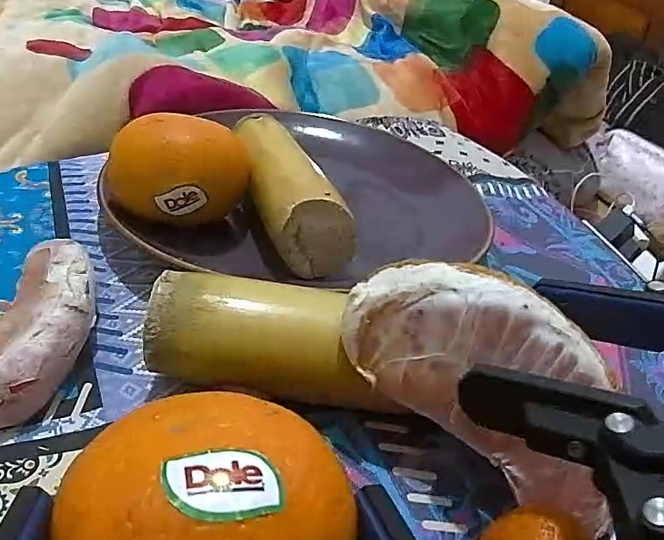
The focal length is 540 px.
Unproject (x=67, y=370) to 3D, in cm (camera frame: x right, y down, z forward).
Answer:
(-8.7, 3.2, 16.2)

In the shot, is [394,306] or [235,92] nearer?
[394,306]

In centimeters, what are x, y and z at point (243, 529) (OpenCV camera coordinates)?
(-1.4, 4.3, 8.2)

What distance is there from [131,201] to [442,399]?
0.476 ft

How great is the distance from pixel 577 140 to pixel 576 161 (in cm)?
3.6

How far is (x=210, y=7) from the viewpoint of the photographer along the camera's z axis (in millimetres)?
996

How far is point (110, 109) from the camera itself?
0.441 m

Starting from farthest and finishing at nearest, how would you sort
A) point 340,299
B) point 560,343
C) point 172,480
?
point 340,299, point 560,343, point 172,480

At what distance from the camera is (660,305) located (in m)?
0.151

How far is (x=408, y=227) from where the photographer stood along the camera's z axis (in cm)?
27.2

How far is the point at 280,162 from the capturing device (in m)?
0.234

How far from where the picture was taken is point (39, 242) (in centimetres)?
22.9

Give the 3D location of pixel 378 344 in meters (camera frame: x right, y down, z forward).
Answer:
(0.014, 0.021, 0.154)

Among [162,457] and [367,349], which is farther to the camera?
[367,349]

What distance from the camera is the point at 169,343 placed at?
0.515 ft

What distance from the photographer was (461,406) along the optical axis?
0.147 m

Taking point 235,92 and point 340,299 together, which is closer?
point 340,299

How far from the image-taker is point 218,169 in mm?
217

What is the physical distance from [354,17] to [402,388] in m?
0.850

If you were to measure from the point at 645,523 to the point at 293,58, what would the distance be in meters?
0.625

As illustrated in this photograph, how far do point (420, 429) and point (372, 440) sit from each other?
19 mm

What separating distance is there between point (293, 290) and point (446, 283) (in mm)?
50

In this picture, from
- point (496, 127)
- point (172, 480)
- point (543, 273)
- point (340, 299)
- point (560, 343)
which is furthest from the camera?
point (496, 127)
